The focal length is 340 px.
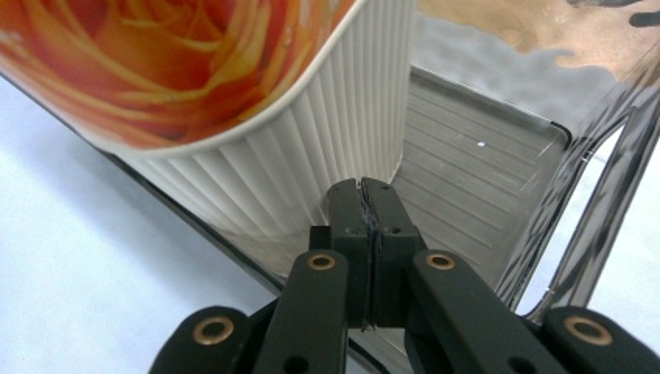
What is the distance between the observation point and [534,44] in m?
0.15

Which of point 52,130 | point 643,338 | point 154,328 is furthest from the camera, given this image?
point 52,130

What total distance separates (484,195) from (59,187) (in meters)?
0.24

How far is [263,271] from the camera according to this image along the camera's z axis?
16.6 centimetres

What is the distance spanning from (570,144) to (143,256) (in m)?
0.23

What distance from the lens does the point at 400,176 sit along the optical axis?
0.585ft

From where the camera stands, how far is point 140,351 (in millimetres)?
157

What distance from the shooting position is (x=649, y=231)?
0.15 metres

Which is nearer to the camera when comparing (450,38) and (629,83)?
(629,83)

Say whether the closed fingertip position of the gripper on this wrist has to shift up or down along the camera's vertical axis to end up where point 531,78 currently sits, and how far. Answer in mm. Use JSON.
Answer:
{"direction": "up", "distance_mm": 60}

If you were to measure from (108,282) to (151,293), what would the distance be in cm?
2.7

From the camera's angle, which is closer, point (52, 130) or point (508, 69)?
point (508, 69)

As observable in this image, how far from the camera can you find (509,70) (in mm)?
171

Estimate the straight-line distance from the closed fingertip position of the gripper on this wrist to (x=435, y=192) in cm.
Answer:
7.5

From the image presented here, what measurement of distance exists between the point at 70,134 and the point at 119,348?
0.15 metres

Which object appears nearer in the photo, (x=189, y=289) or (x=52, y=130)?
(x=189, y=289)

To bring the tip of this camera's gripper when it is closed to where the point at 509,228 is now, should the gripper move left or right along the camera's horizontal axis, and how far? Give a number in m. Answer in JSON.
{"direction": "right", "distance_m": 0.077}

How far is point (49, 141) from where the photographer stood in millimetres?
222

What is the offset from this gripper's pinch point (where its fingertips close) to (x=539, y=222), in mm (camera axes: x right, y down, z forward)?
(90, 10, 46)

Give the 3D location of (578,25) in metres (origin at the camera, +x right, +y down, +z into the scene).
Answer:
(0.102, -0.066, 0.137)

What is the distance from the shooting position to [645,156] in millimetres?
91

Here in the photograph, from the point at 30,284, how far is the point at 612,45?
297 millimetres

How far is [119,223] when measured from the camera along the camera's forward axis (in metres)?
0.19

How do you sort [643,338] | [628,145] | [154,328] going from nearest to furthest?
1. [628,145]
2. [643,338]
3. [154,328]

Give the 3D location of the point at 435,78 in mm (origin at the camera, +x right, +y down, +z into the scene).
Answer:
(63, -65, 202)

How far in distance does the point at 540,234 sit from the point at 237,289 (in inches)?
5.72

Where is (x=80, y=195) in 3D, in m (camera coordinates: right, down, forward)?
(-0.149, 0.005, 0.200)
